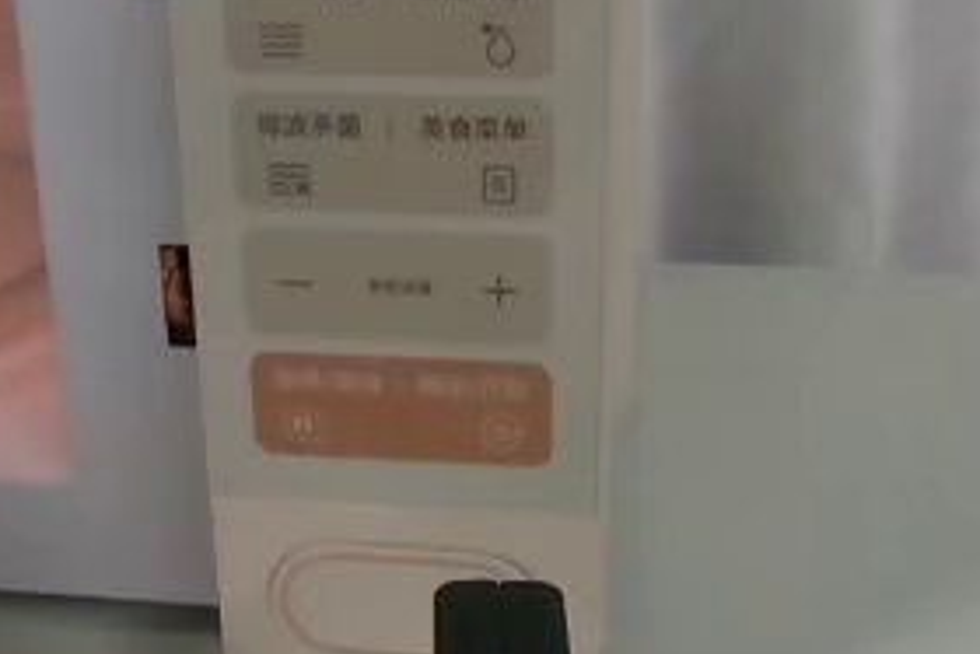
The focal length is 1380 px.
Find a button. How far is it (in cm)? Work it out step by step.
Location: (425, 288)
Edges: (245, 282), (549, 291)
Size in pixels = √((549 − 245)² + (291 − 282)²) = 304 px
True size ≈ 5.8 cm
Depth = focal length × true size ÷ size in pixels = 1380 × 5.8 ÷ 304 = 26.3 cm
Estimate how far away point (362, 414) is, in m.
0.270
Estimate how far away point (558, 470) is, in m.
0.269
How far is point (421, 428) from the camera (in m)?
0.269
